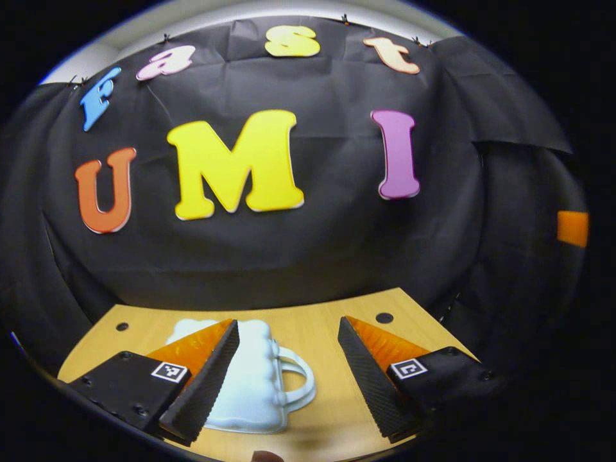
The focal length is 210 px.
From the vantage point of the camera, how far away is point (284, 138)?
1.469ft

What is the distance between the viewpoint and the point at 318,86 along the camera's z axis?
0.430 m

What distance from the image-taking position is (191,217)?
1.479ft

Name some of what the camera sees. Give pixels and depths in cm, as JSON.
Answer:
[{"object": "table", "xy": [325, 333], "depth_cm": 50.6}, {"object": "booth wall", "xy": [267, 256], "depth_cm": 51.0}]

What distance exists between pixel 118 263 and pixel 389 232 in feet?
2.803

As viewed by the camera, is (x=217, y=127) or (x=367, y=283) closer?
(x=217, y=127)

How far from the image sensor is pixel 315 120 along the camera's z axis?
45.0 cm

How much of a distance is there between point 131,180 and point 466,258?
1.122 m

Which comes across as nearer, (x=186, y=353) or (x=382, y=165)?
(x=186, y=353)

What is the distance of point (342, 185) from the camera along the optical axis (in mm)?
496

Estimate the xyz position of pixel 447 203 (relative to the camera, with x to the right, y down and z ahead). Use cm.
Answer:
(46.2, -10.3, 56.0)

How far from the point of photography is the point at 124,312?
1.592ft

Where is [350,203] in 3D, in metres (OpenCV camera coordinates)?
(0.109, -0.079, 0.511)

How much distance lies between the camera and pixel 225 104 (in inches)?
15.76

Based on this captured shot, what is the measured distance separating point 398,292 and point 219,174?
69.8cm

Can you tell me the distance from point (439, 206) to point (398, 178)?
0.199 m

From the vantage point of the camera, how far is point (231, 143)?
1.407 ft

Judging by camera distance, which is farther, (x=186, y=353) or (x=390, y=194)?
(x=390, y=194)
